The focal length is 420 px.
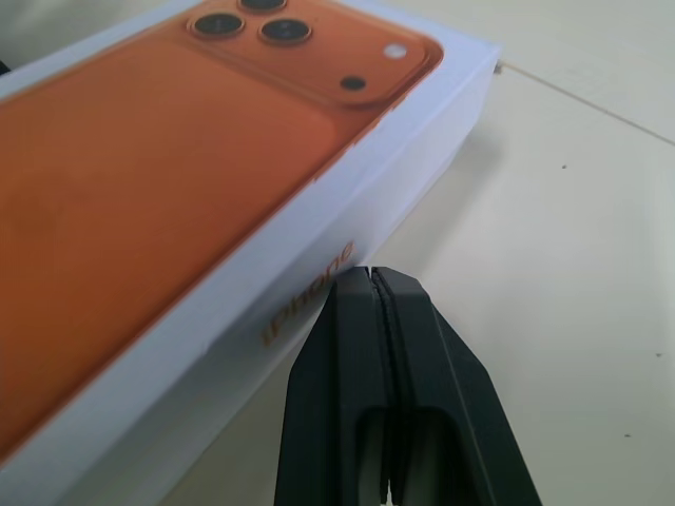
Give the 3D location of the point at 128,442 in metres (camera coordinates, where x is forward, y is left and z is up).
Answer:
(0.063, 0.031, -0.029)

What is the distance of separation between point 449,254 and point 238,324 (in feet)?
0.267

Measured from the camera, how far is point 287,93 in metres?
0.103

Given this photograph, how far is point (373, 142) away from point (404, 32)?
4.8 centimetres

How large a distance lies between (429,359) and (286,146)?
5.5 cm

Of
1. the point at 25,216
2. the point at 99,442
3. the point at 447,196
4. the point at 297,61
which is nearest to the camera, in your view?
the point at 99,442

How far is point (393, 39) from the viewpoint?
116mm

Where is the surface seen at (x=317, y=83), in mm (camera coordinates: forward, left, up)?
(104, 3, 42)

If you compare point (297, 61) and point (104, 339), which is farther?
point (297, 61)

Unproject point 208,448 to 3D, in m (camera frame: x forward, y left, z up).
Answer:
(0.088, 0.026, -0.042)

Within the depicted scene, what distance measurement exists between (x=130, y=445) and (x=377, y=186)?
66 mm

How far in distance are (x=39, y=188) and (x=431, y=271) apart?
0.102m

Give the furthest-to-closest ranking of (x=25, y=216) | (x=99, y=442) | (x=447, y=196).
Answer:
(x=447, y=196) > (x=25, y=216) > (x=99, y=442)

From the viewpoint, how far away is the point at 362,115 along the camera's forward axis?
0.320 ft

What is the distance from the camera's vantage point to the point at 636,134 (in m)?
0.177

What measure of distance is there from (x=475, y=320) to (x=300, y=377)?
0.071 m

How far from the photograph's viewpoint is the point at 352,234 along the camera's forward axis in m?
0.094

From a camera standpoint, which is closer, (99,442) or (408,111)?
(99,442)

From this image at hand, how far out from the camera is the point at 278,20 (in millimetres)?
120

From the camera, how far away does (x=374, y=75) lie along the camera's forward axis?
10.6 cm

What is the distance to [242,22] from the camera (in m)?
0.119

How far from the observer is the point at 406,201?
121mm

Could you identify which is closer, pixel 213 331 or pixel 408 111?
pixel 213 331
